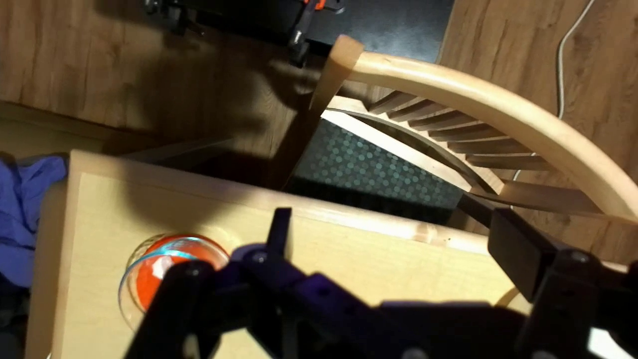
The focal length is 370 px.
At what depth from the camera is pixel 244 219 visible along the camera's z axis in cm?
54.6

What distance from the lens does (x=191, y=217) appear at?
21.39 inches

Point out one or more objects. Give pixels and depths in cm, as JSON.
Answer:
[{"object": "wooden chair", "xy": [478, 109], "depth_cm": 44.7}]

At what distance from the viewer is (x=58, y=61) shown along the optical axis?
1273 millimetres

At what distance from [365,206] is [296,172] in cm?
18.1

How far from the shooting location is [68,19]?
124.8 cm

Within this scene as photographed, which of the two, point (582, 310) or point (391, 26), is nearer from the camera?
point (582, 310)

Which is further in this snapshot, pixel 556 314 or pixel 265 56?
pixel 265 56

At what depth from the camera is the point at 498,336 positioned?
3.40 inches

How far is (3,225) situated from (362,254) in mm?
717

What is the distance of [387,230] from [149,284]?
1.195 feet

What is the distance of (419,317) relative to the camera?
9.3 cm

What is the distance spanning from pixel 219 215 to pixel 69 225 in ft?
0.74

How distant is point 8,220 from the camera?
73.3 cm

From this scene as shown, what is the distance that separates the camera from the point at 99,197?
538 mm

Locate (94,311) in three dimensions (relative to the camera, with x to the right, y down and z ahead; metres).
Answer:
(-0.354, 0.204, 0.570)

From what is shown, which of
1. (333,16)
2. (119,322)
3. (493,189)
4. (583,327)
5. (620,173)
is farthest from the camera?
(493,189)

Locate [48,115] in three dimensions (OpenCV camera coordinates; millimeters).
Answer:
(-884, -210, 1184)
